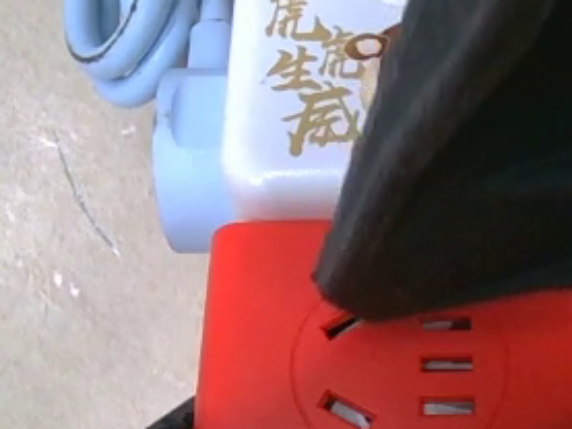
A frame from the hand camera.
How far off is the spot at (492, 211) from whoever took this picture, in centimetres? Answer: 8.4cm
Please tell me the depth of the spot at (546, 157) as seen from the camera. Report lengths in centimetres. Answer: 7.7cm
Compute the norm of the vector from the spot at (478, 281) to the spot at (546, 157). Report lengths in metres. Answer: 0.019m
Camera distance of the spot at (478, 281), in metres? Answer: 0.091m
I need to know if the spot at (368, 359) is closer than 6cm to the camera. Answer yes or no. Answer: no
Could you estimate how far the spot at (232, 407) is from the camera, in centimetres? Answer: 12.6cm
